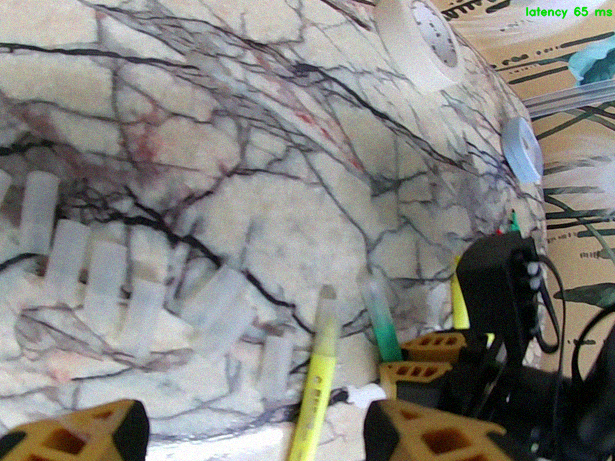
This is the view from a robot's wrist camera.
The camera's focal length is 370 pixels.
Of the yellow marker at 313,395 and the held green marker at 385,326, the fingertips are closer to the yellow marker.
